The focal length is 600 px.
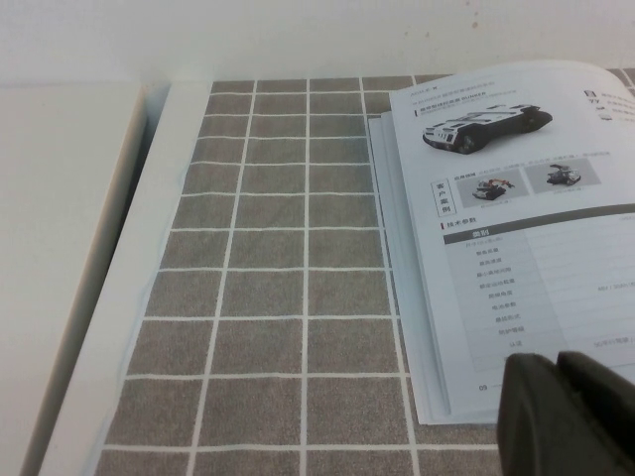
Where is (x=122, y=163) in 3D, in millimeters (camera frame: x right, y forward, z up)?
(-150, 473, 65)

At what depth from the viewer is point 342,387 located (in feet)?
0.948

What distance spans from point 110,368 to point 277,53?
1.146 ft

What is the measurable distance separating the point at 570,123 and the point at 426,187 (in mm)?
110

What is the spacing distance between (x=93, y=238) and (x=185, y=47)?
233 millimetres

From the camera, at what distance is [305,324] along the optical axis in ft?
1.053

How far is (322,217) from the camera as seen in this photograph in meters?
0.395

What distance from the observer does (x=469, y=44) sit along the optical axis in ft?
1.815

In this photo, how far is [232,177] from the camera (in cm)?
43.6

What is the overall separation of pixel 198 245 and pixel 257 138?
13.8 centimetres

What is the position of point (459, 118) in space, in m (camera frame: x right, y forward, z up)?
(0.108, 0.444, 0.094)

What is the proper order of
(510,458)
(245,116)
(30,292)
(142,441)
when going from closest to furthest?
(510,458) → (142,441) → (30,292) → (245,116)

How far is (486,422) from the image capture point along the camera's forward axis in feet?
0.890

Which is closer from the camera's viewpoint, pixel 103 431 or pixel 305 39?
pixel 103 431

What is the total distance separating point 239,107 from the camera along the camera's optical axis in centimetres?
52.2

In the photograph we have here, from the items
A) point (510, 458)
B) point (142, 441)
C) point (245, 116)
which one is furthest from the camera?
point (245, 116)

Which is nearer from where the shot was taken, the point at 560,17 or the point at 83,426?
the point at 83,426

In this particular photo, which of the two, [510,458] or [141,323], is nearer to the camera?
[510,458]

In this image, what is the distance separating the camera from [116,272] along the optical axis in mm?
360

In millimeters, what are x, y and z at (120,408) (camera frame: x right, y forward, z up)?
(-91, 284, -76)

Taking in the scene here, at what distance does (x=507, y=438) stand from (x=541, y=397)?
0.020 metres

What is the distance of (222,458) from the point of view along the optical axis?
0.860ft

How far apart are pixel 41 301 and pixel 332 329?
169mm
